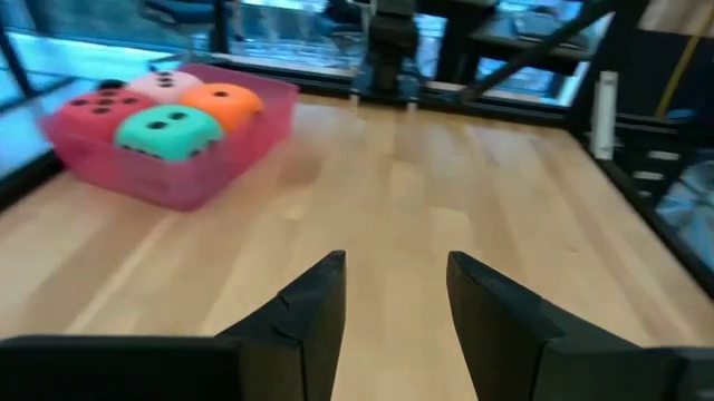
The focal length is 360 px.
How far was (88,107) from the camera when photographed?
0.369 metres

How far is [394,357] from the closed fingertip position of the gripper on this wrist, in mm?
199

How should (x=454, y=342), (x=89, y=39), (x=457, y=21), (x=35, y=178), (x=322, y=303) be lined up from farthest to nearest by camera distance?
(x=89, y=39)
(x=457, y=21)
(x=35, y=178)
(x=454, y=342)
(x=322, y=303)

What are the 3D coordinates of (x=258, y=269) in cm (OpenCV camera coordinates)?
(-9.5, 6.0, 33.4)

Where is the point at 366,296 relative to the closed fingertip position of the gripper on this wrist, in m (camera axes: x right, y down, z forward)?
(-0.005, 0.064, 0.213)

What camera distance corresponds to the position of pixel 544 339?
59 mm

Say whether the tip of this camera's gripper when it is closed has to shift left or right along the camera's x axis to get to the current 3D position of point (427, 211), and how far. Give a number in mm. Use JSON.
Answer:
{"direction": "right", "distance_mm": 70}

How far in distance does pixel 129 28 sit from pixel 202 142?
3.262 metres

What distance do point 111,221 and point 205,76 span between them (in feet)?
0.889

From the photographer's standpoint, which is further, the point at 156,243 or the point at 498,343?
the point at 156,243

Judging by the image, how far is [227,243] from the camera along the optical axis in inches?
14.00

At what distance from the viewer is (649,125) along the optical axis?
645 millimetres

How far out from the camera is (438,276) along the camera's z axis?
1.148 feet

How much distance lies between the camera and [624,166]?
56.6 cm

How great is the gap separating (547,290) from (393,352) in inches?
6.82

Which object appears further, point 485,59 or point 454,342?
point 485,59

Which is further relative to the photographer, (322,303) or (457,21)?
(457,21)

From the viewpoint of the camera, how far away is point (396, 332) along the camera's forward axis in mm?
297

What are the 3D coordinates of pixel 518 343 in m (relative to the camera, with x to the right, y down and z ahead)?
(0.029, 0.026, 0.066)

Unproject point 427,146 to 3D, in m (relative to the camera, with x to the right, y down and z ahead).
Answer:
(0.103, -0.088, 0.554)

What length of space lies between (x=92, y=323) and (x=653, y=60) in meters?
0.843

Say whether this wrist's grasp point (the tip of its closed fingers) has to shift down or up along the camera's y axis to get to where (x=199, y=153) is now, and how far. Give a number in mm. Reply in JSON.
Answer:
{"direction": "up", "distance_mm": 70}

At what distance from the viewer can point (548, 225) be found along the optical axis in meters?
0.432

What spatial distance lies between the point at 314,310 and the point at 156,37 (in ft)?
11.469

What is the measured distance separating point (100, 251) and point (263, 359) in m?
0.369

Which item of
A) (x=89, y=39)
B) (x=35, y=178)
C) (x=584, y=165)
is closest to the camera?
(x=35, y=178)

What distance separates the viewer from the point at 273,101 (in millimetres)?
505
